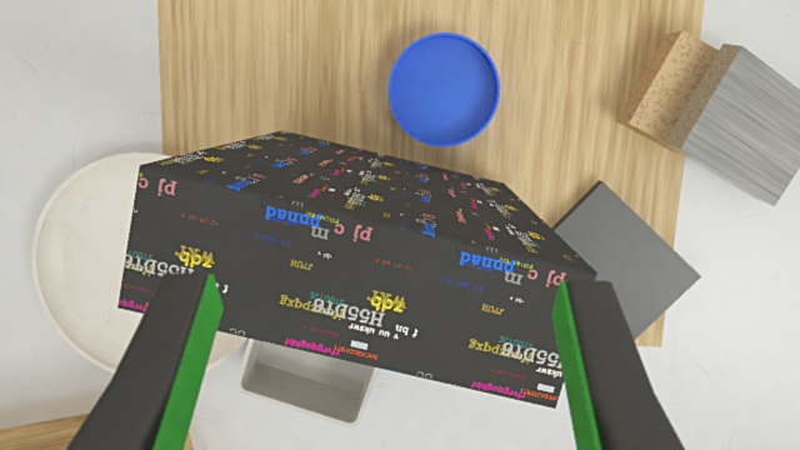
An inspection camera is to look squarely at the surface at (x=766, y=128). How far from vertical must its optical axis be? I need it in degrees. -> 22°
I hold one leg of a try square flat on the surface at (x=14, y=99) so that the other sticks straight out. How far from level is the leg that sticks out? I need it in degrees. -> 90°
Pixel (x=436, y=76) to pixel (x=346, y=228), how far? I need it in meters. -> 0.20m
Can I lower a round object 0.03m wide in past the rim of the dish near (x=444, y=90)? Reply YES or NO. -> YES
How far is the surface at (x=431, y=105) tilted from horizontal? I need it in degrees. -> 0°
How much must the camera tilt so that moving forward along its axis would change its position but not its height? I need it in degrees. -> 79°
